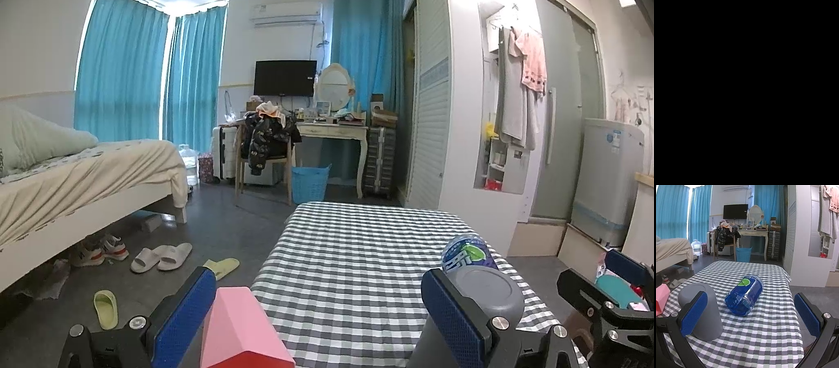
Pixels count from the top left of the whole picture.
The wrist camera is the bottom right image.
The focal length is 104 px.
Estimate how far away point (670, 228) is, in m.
2.374
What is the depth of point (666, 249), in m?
1.075
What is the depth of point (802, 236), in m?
1.130
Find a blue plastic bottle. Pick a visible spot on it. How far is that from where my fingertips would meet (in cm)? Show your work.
Where the fingertips would meet: at (752, 290), depth ≈ 12.9 cm
Blue plastic bottle: at (745, 295), depth ≈ 21.1 cm
Ahead = object depth - fingertip depth = 21.1 - 12.9 = 8.2 cm
Right of the fingertips ≈ -1.3 cm
Down from the fingertips ≈ 3.5 cm
Total distance = sqrt(ahead^2 + right^2 + down^2) = sqrt(8.2^2 + (-1.3)^2 + 3.5^2) = 9.0 cm
